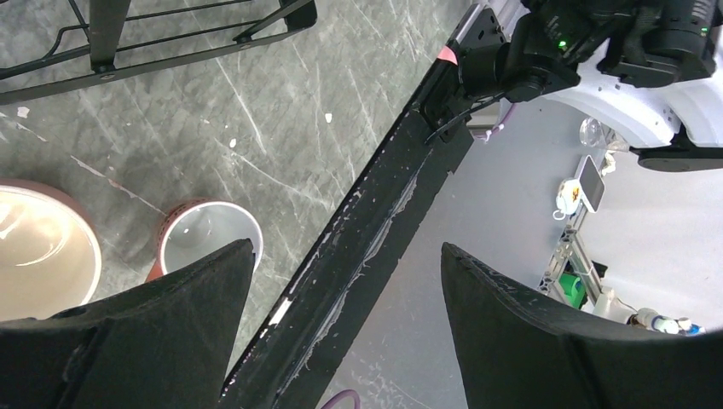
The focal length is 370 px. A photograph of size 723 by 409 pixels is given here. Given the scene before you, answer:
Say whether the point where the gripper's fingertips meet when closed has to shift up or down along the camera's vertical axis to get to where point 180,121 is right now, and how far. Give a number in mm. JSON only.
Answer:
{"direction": "up", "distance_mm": 89}

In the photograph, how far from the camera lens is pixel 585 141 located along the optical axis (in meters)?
0.777

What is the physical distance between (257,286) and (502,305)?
32.1 cm

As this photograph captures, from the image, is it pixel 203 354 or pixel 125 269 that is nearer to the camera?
pixel 203 354

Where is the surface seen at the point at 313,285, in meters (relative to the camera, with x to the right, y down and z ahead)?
(-0.052, 0.087, 0.409)

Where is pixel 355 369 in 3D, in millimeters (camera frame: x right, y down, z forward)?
(-6, 205, 462)

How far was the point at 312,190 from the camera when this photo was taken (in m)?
0.392

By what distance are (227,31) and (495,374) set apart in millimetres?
334

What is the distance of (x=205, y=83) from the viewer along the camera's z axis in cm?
31.3

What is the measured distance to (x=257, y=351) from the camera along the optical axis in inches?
14.94

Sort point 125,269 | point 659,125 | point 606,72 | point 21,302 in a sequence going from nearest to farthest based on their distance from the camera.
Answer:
point 21,302
point 125,269
point 606,72
point 659,125

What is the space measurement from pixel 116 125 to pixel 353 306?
30.4cm

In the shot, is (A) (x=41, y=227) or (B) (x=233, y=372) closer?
(A) (x=41, y=227)

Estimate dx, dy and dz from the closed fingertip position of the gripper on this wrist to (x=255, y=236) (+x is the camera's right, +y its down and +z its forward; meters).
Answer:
(-0.072, 0.004, 0.123)

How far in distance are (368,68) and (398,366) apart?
1.295 ft

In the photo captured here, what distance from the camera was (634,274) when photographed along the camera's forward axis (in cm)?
154.6

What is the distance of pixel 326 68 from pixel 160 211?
8.33 inches

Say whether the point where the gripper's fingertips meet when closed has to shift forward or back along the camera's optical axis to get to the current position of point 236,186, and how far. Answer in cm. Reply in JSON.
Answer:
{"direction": "forward", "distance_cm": 19.3}

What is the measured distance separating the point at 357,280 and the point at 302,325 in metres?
0.083

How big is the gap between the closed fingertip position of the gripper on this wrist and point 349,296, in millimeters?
303

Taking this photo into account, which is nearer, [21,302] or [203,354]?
[203,354]

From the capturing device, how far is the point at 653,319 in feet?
2.823

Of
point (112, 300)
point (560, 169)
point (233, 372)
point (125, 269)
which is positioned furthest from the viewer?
point (560, 169)

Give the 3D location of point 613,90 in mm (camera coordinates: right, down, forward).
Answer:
(284, -131, 409)

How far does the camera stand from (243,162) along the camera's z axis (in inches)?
13.50

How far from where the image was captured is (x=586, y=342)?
53 mm

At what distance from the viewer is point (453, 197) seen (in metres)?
0.532
